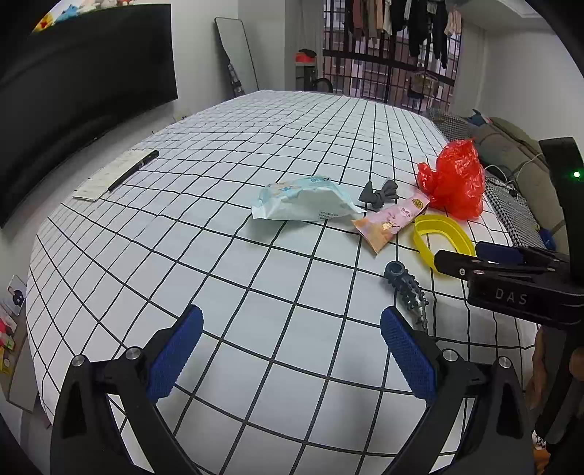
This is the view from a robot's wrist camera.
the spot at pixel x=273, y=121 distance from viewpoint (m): 0.483
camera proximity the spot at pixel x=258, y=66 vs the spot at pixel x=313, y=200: spot at pixel x=313, y=200
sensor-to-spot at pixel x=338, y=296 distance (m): 0.170
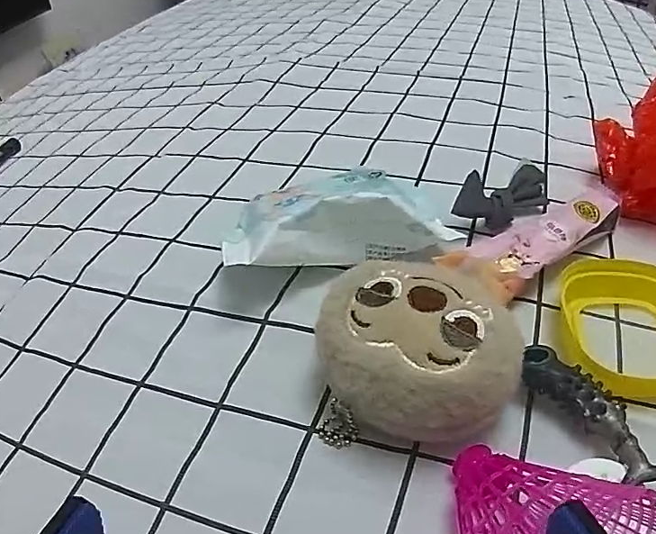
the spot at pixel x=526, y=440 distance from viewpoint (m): 0.187
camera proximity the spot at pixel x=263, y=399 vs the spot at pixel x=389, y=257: spot at pixel x=263, y=399
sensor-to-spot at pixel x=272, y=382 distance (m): 0.218
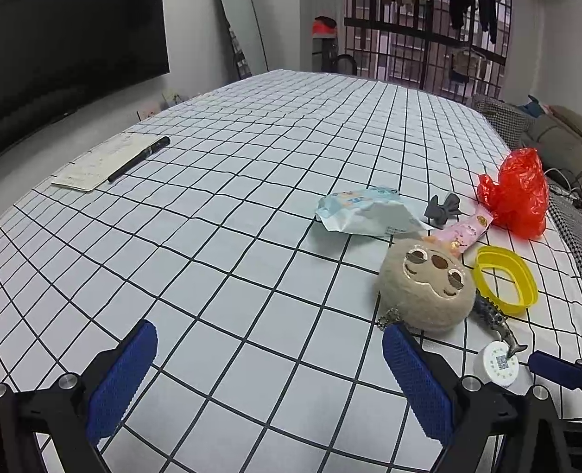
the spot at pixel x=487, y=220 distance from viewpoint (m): 0.259
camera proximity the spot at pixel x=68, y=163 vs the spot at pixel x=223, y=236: spot at pixel x=223, y=236
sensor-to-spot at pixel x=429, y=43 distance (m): 2.777
